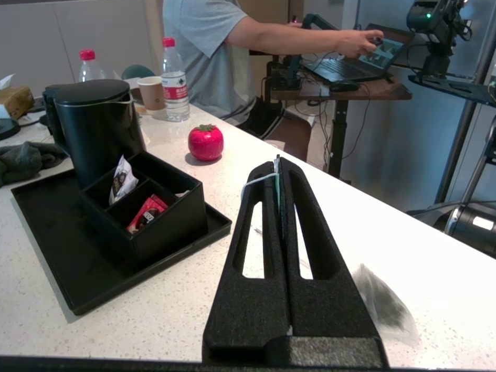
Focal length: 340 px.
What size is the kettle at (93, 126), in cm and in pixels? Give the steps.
True size ~ 15.9 cm
Edges: (82, 82), (106, 172)
Size in pixels = sqrt((106 - 82)**2 + (172 - 82)**2) = 93 px
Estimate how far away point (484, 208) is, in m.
1.100
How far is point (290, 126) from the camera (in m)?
1.576
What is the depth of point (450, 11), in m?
1.068
